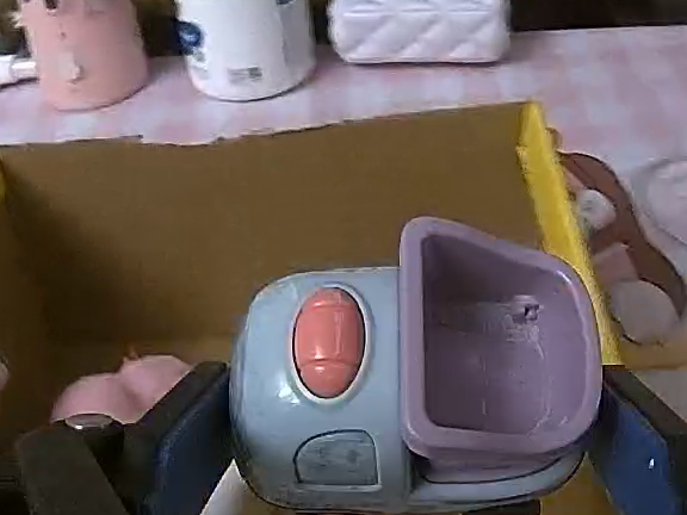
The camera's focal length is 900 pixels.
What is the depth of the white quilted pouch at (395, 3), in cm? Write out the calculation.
Real size ≈ 12.2 cm
Edges: (330, 3), (507, 3)
Size in pixels = 507 − 330 = 177 px
Distance = focal length × real size ÷ size in pixels = 900 × 12.2 ÷ 177 = 62.0 cm
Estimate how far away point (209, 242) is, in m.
0.382
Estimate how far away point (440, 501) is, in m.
0.113
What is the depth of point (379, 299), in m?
0.119
